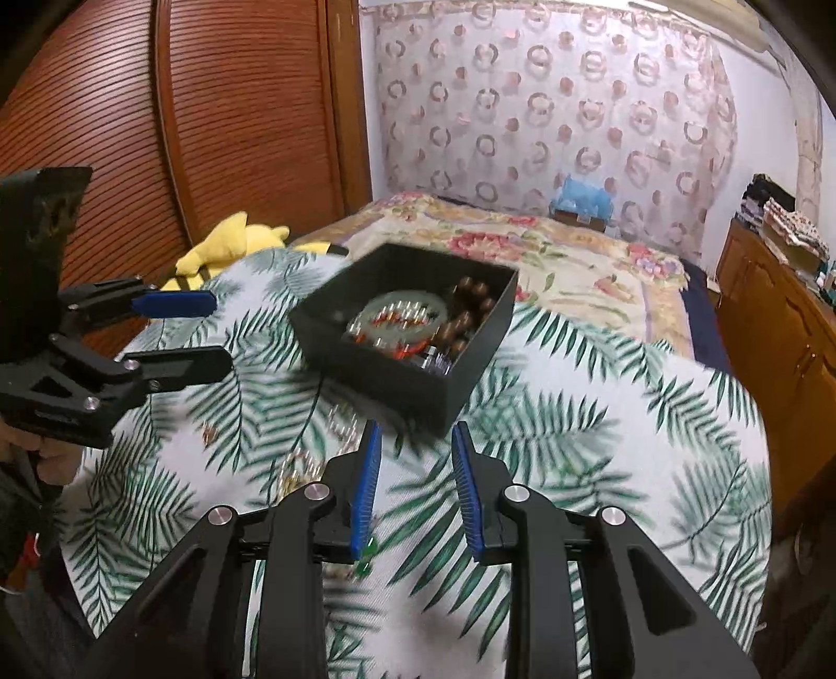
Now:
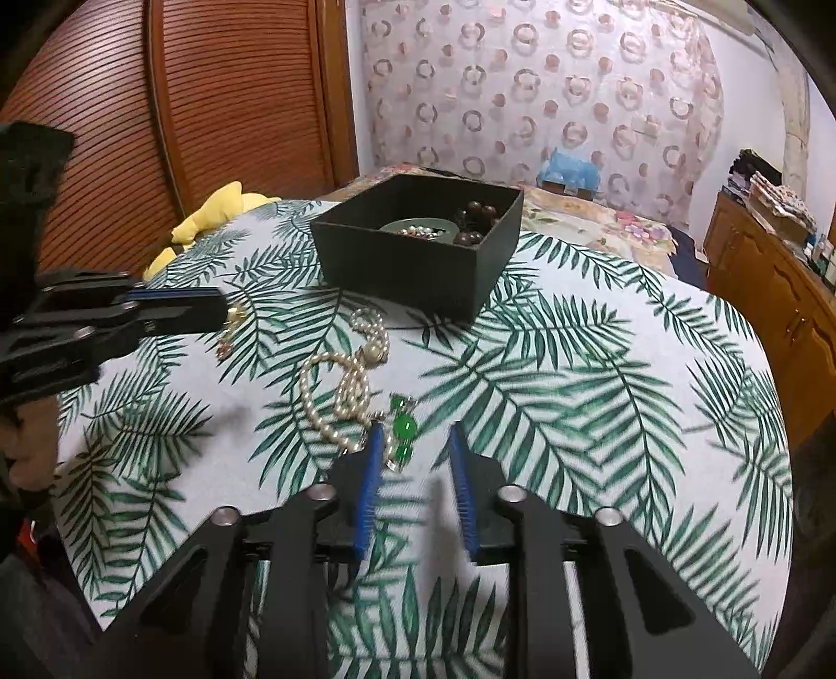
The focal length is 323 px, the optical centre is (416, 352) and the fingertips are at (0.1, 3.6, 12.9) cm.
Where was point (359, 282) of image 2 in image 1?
[338, 375]
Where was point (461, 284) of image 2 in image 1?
[434, 400]
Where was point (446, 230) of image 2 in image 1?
[432, 314]
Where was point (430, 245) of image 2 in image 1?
[401, 362]
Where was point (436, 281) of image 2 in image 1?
[409, 392]
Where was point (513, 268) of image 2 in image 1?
[501, 357]
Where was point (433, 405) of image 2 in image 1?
[397, 523]
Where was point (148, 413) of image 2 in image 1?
[144, 486]
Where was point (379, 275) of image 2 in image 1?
[355, 374]
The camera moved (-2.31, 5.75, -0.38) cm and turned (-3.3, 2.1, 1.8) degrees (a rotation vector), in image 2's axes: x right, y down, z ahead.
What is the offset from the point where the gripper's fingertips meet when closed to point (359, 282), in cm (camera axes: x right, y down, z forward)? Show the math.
Match in image 1: (338, 375)
Lens distortion: small
Corrected for the turn = (338, 375) rotated by (3.3, -2.1, -1.8) degrees = (326, 359)
Parallax in y = 359 - 282 = 77 px
Pixels from centre = 359 - 352 = 7 px
Depth = (focal length · move down - pixels from centre · move ahead) / parallax = (323 · 5.75 - 7 · (-0.38)) / 77 = (1857.25 - (-2.66)) / 77 = 1859.91 / 77 = 24.2 cm
Right of the camera ≈ -4.4 cm
Down from the camera ≈ -5.4 cm
From the fingertips = (right, down, depth) - fingertips = (-4.4, -5.4, 24.2) - (0.1, 3.6, 12.9) = (-4.5, -9.0, 11.3) cm
Between the fingers? no
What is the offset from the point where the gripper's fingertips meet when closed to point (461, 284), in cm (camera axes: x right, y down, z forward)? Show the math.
Match in image 1: (434, 400)
Lens distortion: small
Corrected for the turn = (434, 400) rotated by (3.3, -2.1, -1.8) degrees = (423, 381)
Parallax in y = 381 - 284 = 97 px
Pixels from centre = 381 - 352 = 29 px
Depth = (focal length · move down - pixels from centre · move ahead) / parallax = (323 · 5.75 - 29 · (-0.38)) / 97 = (1857.25 - (-11.02)) / 97 = 1868.27 / 97 = 19.3 cm
Right of the camera = (x - centre x) · depth / focal length = (461 - 416) · 19.3 / 323 = 2.7 cm
Down from the camera = (y - centre y) · depth / focal length = (284 - 352) · 19.3 / 323 = -4.1 cm
From the fingertips = (right, down, depth) - fingertips = (2.7, -4.1, 19.3) - (0.1, 3.6, 12.9) = (2.6, -7.7, 6.4) cm
Between the fingers? no
